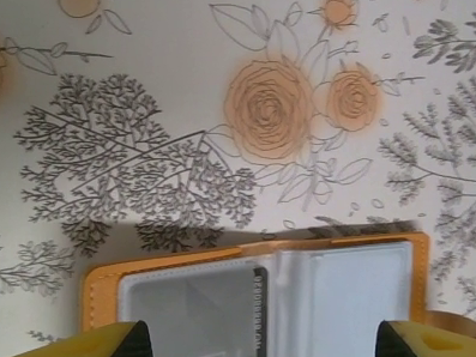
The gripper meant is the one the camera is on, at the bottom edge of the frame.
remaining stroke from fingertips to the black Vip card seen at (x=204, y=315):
5.5 centimeters
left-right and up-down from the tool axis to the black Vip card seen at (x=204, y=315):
2.0 centimeters left, 4.4 centimeters down
